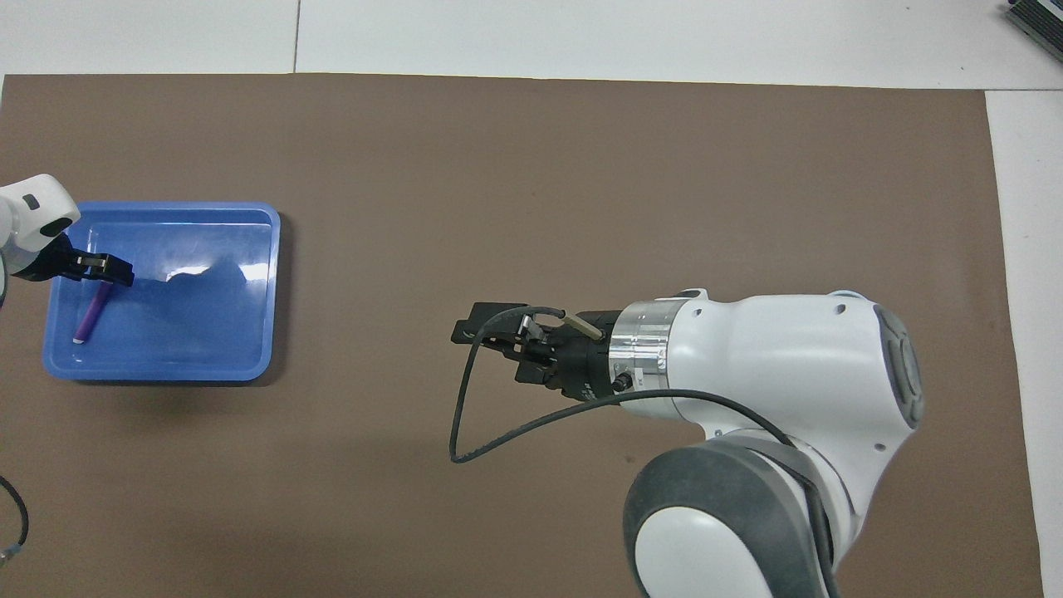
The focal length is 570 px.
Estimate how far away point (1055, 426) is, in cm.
85.9
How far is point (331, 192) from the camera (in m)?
0.90
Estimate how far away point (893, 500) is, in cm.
84.8
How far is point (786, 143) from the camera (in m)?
0.93
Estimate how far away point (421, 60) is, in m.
0.94
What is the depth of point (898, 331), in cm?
32.2
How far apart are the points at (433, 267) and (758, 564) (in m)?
0.70
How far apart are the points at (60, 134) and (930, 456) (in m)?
1.46
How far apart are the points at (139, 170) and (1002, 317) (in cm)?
137.4
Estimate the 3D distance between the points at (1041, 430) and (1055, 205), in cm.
36.1
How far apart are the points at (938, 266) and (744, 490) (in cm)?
82.7
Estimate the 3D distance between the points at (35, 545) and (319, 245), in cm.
58.5
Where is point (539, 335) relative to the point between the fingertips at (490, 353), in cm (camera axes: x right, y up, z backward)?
4.7, 2.3, 9.4
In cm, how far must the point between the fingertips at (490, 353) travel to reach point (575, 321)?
12.9
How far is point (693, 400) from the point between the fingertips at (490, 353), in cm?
23.3
